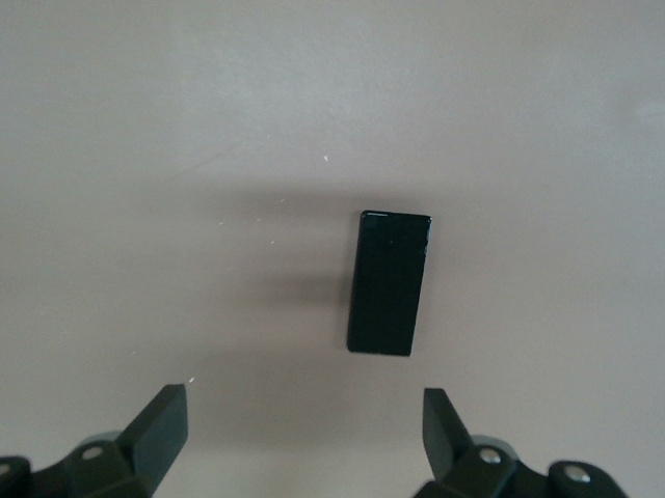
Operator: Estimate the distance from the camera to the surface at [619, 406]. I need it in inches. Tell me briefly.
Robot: 19.4 inches, roughly.
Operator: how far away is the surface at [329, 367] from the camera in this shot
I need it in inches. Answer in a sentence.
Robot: That's 17.9 inches.
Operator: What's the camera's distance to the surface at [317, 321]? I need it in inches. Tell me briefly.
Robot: About 17.2 inches.
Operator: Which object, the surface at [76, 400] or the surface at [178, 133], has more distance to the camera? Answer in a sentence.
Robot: The surface at [76, 400] lies farther out.
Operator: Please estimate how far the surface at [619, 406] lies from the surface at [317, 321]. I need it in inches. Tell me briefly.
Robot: Around 15.4 inches.
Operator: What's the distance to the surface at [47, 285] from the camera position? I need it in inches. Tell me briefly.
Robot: Approximately 16.0 inches.
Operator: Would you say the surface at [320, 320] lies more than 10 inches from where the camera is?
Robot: yep
